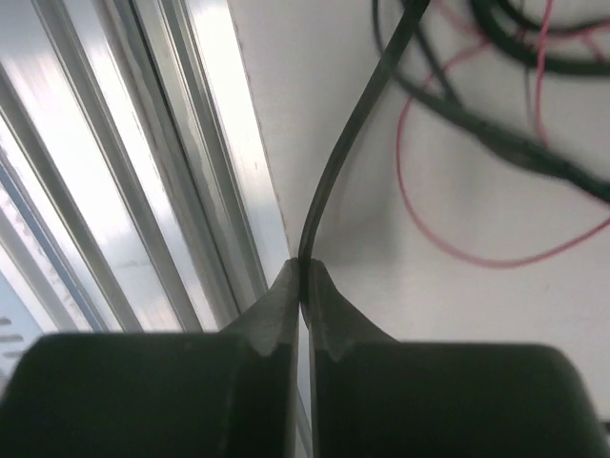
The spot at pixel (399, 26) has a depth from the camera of 109 millimetres.
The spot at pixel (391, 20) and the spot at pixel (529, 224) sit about 89 millimetres from each other.
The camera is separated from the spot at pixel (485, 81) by 117 millimetres.
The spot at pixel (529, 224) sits 138 millimetres from the camera.
